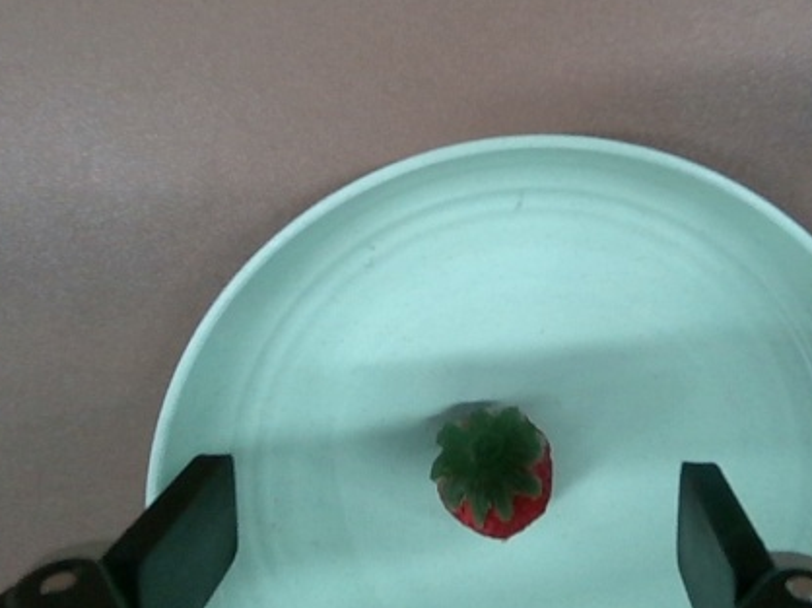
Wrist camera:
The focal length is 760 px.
In the image, the sideways direction away from the pale mint-green plate at (601,286) for the gripper is left.
Sliding the strawberry at (492,467) over to the pale mint-green plate at (601,286) would move it in the image in this vertical direction: up.
